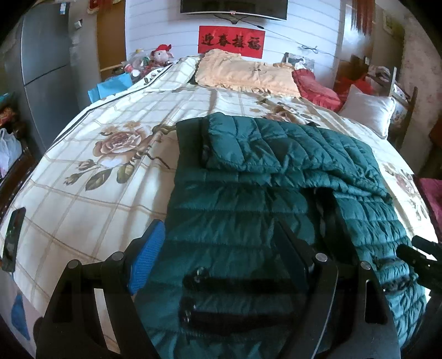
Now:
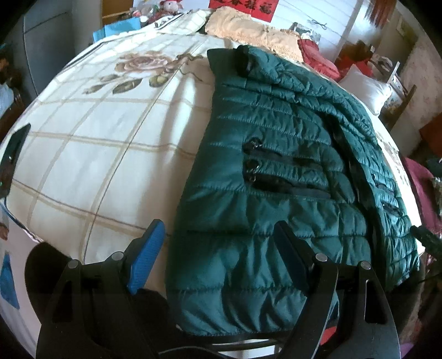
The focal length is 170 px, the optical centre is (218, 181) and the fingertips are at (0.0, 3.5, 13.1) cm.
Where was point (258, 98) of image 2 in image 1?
[220, 196]
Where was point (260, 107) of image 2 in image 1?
[218, 212]
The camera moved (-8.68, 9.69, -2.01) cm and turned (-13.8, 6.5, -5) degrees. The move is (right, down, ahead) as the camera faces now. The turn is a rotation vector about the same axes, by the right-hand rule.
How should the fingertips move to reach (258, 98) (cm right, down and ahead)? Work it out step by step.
Same point in image 1: (220, 196)
Lens distortion: too large to triangulate
Depth ≈ 24.2 cm
Right of the camera ≈ 6.4 cm
Down from the camera ≈ -13.0 cm
From the fingertips = (right, down, depth) − fingertips = (6.4, -13.0, 24.2) − (0.0, 3.5, 13.1) = (6.4, -16.5, 11.1) cm
Is that point where the fingertips would close? no
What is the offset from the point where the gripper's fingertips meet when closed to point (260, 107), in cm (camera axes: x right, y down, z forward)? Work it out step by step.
Same point in image 1: (218, 212)
Lens distortion: too large to triangulate
Depth ≈ 22.9 cm
Right of the camera ≈ 6.1 cm
Down from the camera ≈ -10.8 cm
From the fingertips = (right, down, depth) − fingertips = (6.1, -10.8, 22.9) − (0.0, 3.5, 13.1) = (6.1, -14.3, 9.8) cm
Is that point where the fingertips would close? no
